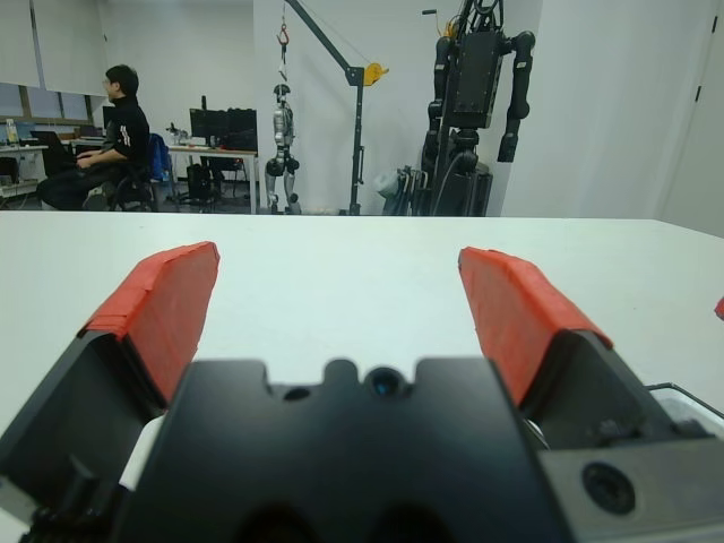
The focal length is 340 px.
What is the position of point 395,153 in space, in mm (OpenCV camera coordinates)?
(410, -1014, 2606)

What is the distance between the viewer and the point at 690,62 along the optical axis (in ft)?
6.547

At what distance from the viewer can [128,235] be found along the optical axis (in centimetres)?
50.0

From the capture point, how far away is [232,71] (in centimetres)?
316.2

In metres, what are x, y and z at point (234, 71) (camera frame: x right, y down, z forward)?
(-1.000, -1.994, 3.164)

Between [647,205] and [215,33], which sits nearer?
[647,205]

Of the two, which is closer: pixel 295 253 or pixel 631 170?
pixel 295 253

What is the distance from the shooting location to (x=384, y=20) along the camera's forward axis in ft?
7.519

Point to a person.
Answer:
[108, 138]

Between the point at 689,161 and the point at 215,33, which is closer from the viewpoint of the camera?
the point at 689,161

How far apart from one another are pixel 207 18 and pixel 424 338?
3.861m

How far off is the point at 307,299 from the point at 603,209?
2.795 m

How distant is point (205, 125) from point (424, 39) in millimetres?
1889

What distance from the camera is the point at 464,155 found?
1.438 metres

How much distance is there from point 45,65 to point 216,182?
6.547 ft

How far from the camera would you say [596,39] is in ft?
6.397

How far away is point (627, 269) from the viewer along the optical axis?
1.548 ft

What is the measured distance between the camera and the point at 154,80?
319.0cm
